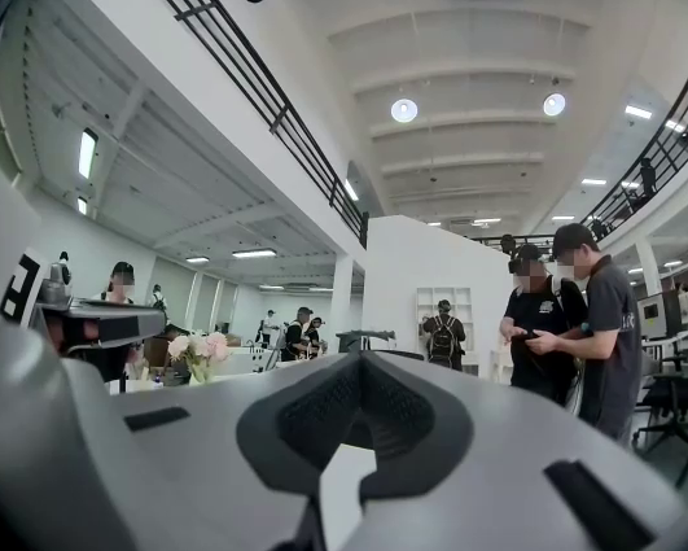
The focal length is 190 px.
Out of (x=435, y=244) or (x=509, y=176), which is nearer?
(x=435, y=244)

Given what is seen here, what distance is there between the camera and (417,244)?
393.6 cm

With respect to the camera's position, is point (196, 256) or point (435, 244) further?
point (196, 256)

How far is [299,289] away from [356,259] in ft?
11.47

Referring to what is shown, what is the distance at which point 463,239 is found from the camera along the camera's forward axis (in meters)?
3.58

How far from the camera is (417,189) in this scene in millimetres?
6576

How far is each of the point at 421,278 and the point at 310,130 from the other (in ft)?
11.22

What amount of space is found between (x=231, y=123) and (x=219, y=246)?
382.8cm

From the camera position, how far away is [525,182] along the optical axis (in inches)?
192.31

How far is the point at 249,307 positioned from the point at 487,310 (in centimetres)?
779.3

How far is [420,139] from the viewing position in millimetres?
4663

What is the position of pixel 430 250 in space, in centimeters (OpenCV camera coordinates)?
(179.2, -49.1, 377.8)

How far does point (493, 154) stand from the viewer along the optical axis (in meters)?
4.43

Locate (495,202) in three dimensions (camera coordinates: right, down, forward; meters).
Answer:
(6.184, -2.874, 6.301)

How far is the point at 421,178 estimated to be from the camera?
598.4 cm

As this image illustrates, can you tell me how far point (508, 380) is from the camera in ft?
7.95

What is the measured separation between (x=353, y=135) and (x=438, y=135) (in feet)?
8.86

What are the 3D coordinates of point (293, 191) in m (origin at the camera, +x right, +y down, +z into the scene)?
(-0.594, -0.955, 2.097)

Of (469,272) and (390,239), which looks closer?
(469,272)

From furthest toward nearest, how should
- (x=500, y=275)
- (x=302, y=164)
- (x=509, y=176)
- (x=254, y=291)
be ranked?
(x=254, y=291) → (x=509, y=176) → (x=500, y=275) → (x=302, y=164)

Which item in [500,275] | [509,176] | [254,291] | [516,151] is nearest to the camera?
[500,275]

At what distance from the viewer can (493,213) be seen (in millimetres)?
6907

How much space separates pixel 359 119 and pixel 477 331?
561.9 cm
